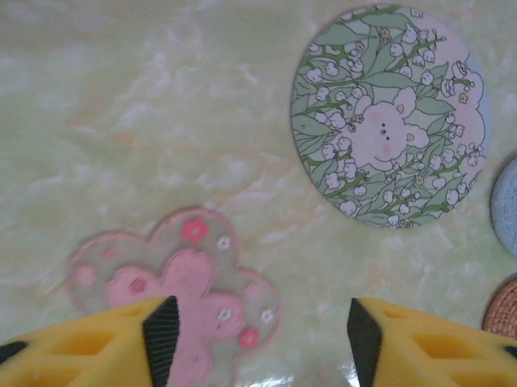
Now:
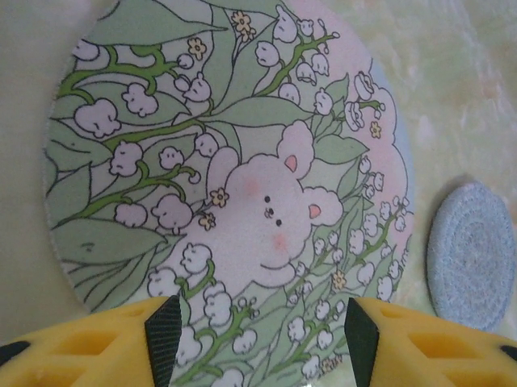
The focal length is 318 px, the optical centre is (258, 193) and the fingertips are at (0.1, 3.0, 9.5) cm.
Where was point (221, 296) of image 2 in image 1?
[352, 165]
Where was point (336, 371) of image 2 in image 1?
[408, 230]
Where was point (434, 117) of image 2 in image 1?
out of view
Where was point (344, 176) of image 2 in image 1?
[433, 122]
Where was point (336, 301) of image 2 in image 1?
[415, 191]
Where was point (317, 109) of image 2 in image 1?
[422, 81]
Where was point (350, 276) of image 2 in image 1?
[427, 181]
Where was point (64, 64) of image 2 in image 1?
[305, 52]
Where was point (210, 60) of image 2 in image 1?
[365, 53]
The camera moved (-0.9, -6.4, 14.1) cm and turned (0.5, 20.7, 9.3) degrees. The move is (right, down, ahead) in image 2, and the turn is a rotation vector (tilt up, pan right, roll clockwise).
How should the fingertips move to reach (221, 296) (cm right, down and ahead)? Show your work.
Same point in image 1: (352, 165)
Lens distortion: small
Without the rotation = (352, 165) rotated by (-0.5, -20.7, -9.3) degrees = (230, 164)
Parallax in y = 164 − 296 = -132 px
Pixels from centre = 164 − 193 = -29 px
Depth = (focal length × move down − pixels from centre × move ahead) / parallax = (318 × (-6.4) − (-29) × 14.1) / (-132) = (-2035.2 − (-408.9)) / (-132) = -1626.3 / (-132) = 12.3 cm
Right of the camera = (x − centre x) × depth / focal length = (221 − 258) × 12.3 / 318 = -1.4 cm
Down from the camera = (y − centre y) × depth / focal length = (296 − 193) × 12.3 / 318 = 4.0 cm
Offset = (right, down, depth) − fingertips = (-1.4, 4.0, 12.3) − (0.1, 3.0, 9.5) = (-1.5, 1.0, 2.8) cm
If I closed now, would that point be between the fingertips? no
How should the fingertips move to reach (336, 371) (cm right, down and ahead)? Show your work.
Same point in image 1: (408, 230)
Lens distortion: small
Without the rotation = (408, 230) rotated by (-0.5, -20.7, -9.3) degrees = (288, 216)
Parallax in y = 216 − 371 = -155 px
Pixels from centre = 216 − 193 = 23 px
Depth = (focal length × move down − pixels from centre × move ahead) / parallax = (318 × (-6.4) − 23 × 14.1) / (-155) = (-2035.2 − 324.3) / (-155) = -2359.5 / (-155) = 15.2 cm
Right of the camera = (x − centre x) × depth / focal length = (336 − 258) × 15.2 / 318 = 3.7 cm
Down from the camera = (y − centre y) × depth / focal length = (371 − 193) × 15.2 / 318 = 8.5 cm
Offset = (right, down, depth) − fingertips = (3.7, 8.5, 15.2) − (0.1, 3.0, 9.5) = (3.6, 5.5, 5.7) cm
If I closed now, would that point be between the fingertips? no
